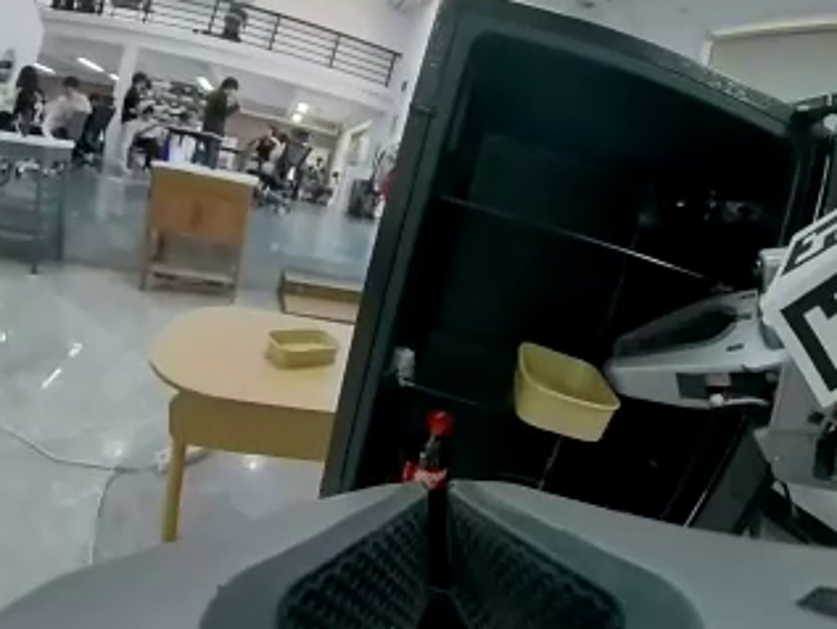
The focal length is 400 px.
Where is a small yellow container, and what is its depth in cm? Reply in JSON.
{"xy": [555, 408], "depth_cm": 38.7}
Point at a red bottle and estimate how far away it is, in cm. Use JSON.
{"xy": [431, 463], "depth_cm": 46.5}
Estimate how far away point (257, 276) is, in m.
2.647
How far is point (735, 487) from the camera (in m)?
0.283
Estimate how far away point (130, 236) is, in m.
2.410
